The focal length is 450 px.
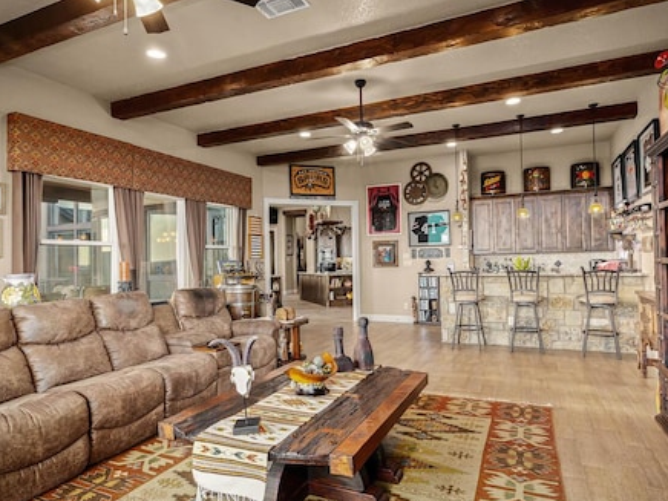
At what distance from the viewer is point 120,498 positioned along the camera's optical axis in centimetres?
225

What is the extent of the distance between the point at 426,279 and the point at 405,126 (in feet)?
13.2

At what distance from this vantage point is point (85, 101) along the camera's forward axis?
4.75m

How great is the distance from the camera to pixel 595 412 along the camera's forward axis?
3.38 metres

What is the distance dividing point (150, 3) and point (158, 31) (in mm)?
369

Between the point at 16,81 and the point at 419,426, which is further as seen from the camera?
the point at 16,81

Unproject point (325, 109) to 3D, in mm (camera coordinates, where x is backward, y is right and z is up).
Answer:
(-5616, -107, 1763)

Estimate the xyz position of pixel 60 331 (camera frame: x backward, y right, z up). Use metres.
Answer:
(-3.08, -1.89, -0.56)

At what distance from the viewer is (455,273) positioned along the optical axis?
6.11 m

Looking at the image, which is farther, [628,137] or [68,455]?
[628,137]

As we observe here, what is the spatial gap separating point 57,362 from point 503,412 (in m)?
3.17

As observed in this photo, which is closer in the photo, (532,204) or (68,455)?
(68,455)

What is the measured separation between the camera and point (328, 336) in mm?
6878

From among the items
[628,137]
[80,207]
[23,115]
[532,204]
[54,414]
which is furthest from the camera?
[532,204]

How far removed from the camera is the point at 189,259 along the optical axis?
6.15 metres

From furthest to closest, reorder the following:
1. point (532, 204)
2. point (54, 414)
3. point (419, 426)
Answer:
point (532, 204) → point (419, 426) → point (54, 414)

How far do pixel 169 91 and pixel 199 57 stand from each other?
0.94m

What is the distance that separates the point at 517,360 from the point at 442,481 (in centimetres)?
311

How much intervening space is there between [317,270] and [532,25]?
37.0 ft

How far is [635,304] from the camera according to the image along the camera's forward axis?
17.5ft

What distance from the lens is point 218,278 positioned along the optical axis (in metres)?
5.40

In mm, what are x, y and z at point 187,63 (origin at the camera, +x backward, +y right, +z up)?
(-4122, -1350, 1724)

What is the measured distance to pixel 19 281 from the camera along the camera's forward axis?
342cm
